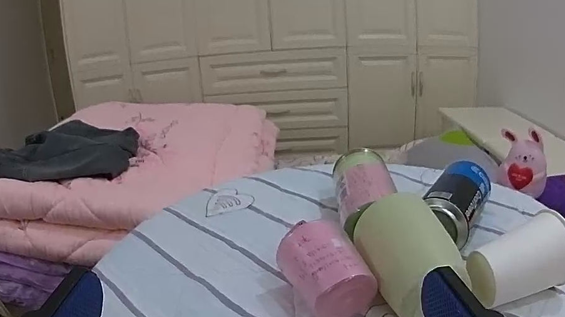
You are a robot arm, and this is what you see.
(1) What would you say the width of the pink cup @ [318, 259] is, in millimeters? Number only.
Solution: 56
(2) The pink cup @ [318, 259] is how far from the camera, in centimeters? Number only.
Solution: 28.3
